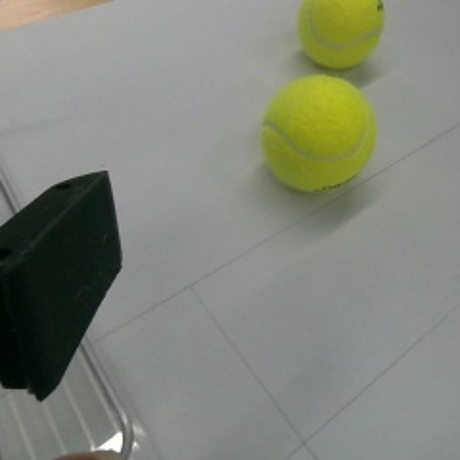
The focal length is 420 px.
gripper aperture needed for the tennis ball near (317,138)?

62 mm

